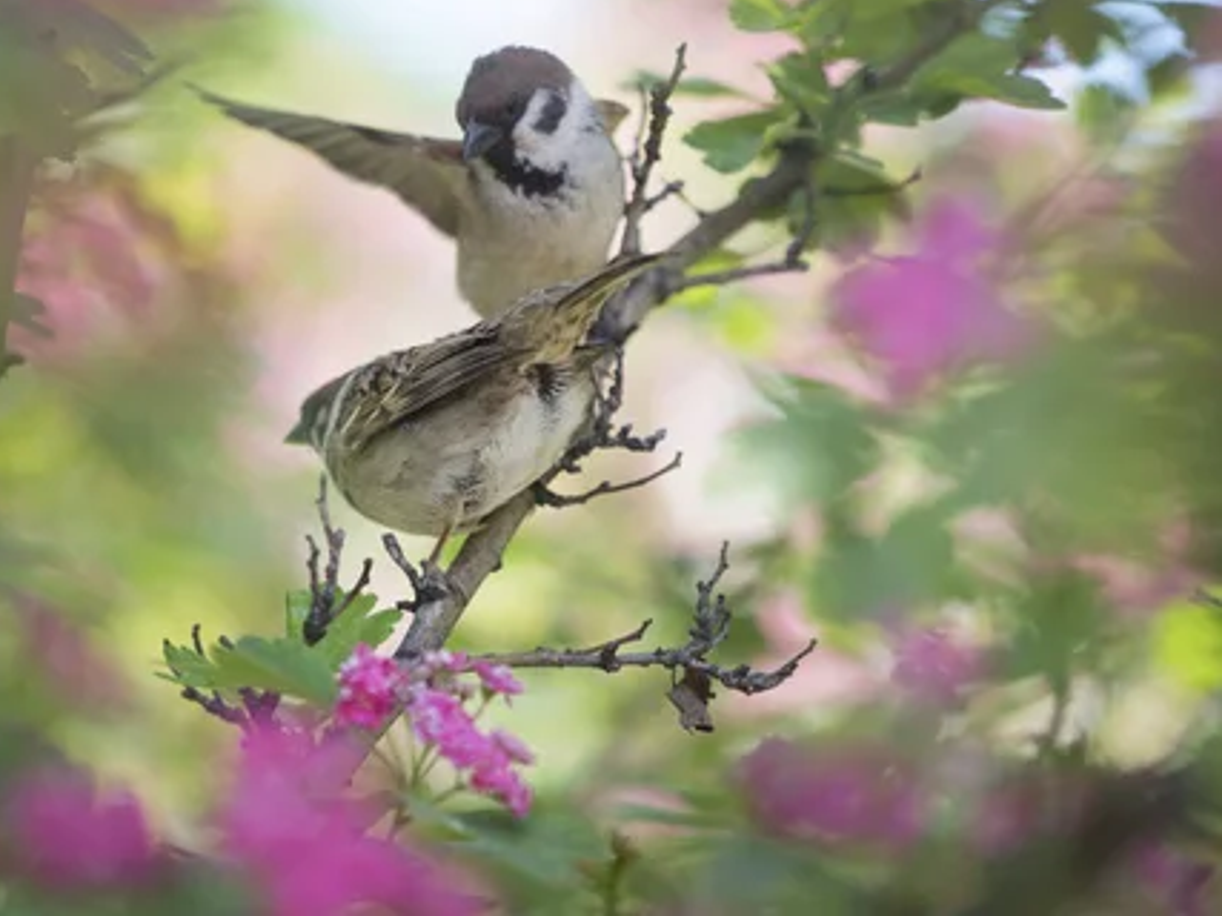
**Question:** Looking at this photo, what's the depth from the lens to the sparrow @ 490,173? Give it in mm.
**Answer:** 807 mm

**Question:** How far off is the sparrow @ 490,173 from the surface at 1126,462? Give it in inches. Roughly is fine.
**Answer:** 16 in

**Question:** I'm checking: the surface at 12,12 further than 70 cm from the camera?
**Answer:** no

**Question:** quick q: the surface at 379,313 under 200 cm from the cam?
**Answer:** yes

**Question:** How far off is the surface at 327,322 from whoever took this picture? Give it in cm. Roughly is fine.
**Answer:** 105 cm

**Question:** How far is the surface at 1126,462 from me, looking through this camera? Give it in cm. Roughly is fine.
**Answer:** 42 cm

